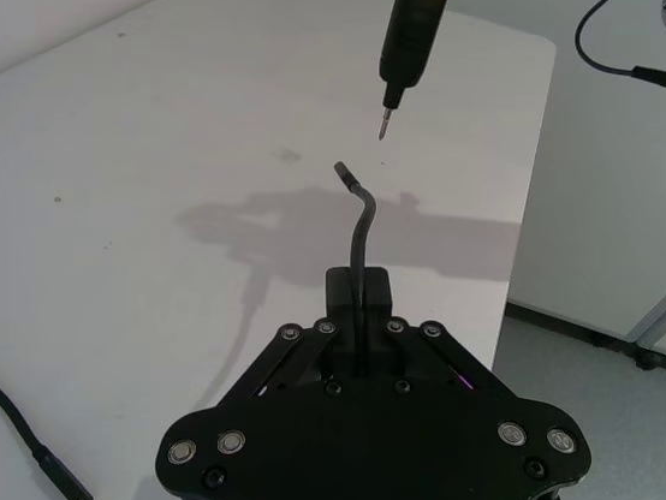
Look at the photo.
What depth would a depth sensor at the camera report for the spot at pixel <76, 481>? Give it in centimeters. Format: JSON
Answer:
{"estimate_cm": 25.4}
Out of the spot at pixel <374, 399> and the spot at pixel <225, 218>, which one is the farther away? Format: JSON
Answer:
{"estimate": "spot at pixel <225, 218>"}
Depth reading at the spot at pixel <58, 202>? Give it in centimeters. Format: JSON
Answer:
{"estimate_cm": 39.3}
Measure the spot at pixel <225, 218> to the spot at pixel <374, 399>, straight line. Give it in centimeters. Format: JSON
Answer:
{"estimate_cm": 31.4}
How much distance separates the camera from the spot at pixel <25, 109>? Give it in centimeters. Format: JSON
Answer:
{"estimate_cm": 47.1}
Is the spot at pixel <230, 137> or the spot at pixel <249, 51> the nearer one? Format: JSON
Answer:
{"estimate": "spot at pixel <230, 137>"}
